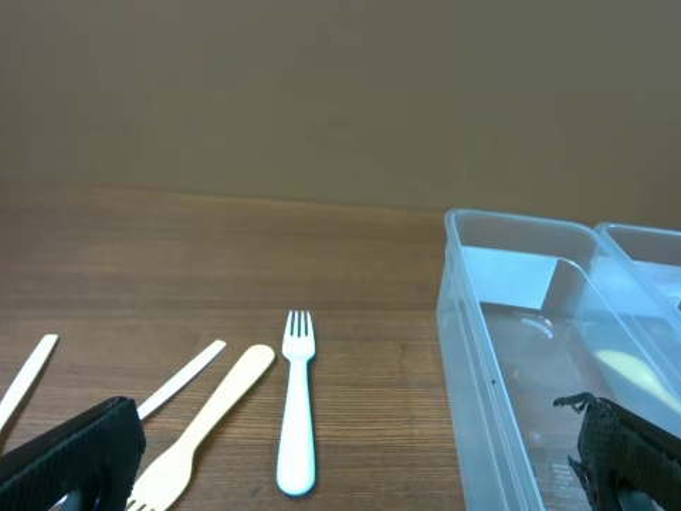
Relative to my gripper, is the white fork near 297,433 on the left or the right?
left
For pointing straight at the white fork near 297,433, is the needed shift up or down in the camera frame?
down
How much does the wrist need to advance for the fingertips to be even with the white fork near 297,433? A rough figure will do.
6 inches
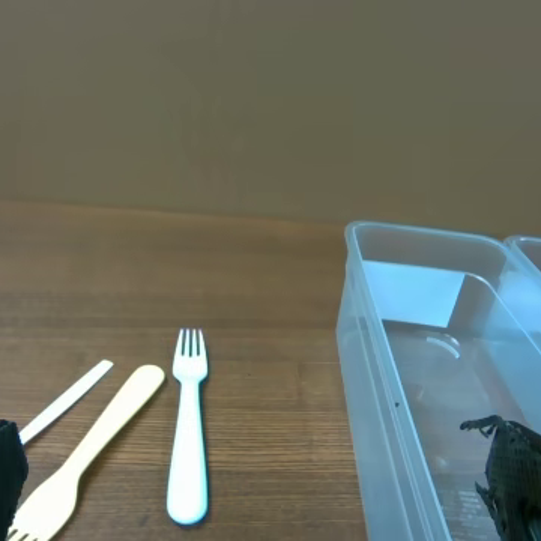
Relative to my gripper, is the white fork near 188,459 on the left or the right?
left
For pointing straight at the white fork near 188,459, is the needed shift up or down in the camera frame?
down
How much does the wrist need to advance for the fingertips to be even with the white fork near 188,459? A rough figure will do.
6 inches
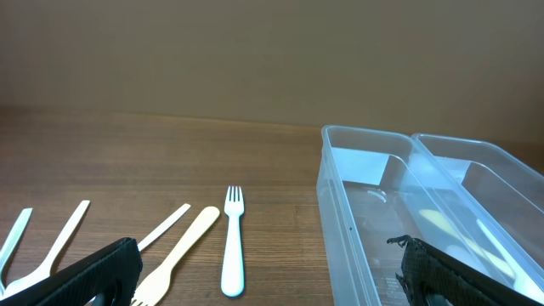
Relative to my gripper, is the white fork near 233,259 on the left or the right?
left
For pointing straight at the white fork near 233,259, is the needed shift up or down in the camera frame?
down
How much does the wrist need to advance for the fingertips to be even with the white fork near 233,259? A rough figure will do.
6 inches
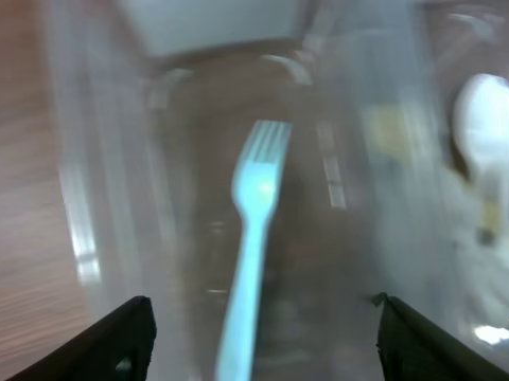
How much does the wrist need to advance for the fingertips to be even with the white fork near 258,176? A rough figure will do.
5 inches
